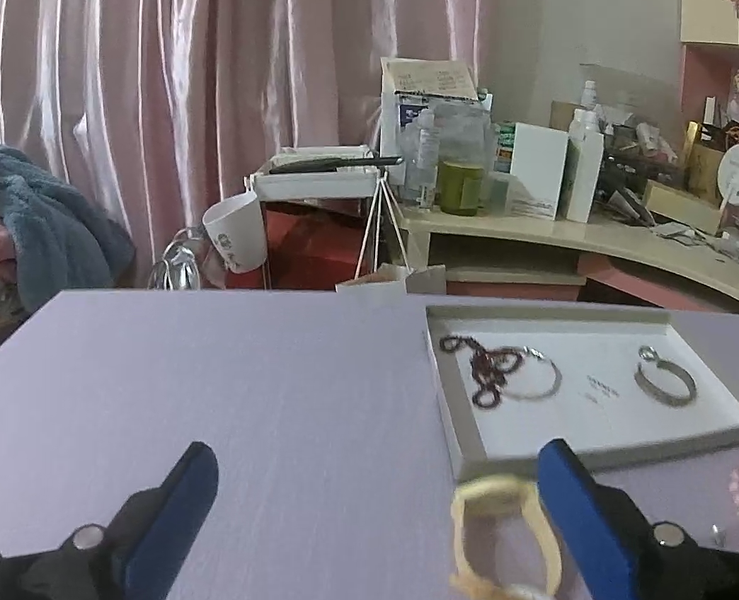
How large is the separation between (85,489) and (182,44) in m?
0.958

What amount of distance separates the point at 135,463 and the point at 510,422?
0.893 feet

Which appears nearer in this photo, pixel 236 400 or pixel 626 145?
pixel 236 400

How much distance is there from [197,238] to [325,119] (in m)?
0.410

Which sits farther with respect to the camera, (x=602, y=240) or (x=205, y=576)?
(x=602, y=240)

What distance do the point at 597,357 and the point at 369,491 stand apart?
10.34 inches

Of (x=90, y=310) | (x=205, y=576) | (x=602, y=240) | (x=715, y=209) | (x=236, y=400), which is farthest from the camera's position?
(x=715, y=209)

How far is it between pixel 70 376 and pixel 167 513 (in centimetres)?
35.0

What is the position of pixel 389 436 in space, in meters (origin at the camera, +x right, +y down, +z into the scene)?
(0.014, 0.094, 0.290)

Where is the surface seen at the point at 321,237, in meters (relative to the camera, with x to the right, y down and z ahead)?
(-0.092, -0.121, 0.830)

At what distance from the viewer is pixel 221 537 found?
21.2cm

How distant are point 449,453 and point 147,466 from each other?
0.205 metres

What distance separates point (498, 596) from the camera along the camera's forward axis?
0.167 m

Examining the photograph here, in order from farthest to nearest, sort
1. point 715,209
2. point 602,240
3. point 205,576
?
point 715,209 > point 602,240 > point 205,576

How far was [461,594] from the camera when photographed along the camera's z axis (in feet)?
0.603

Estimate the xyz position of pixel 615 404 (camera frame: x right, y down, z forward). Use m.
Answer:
(0.207, 0.084, 0.316)

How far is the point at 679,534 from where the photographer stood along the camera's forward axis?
0.061m

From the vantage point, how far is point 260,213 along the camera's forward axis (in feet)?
2.205

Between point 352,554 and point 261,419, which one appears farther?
point 261,419

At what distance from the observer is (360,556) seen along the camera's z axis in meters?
0.207

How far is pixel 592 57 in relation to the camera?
3.166ft

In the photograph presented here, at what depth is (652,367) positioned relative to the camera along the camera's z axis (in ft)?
1.187

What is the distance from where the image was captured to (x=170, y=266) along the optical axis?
0.813m
